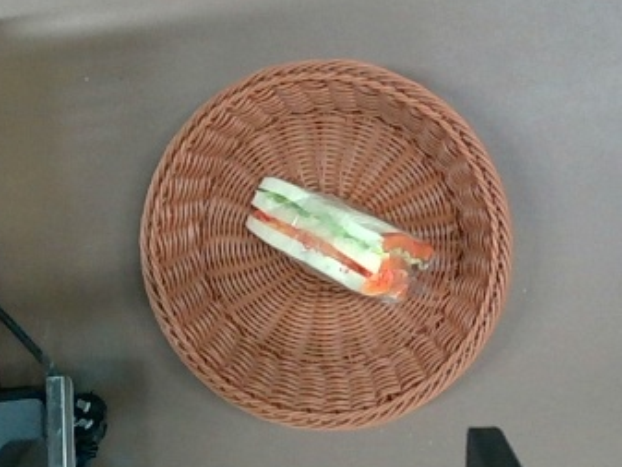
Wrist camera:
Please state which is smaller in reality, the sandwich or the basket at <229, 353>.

the sandwich

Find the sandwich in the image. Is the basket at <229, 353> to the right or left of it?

left

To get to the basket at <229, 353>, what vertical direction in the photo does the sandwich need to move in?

down

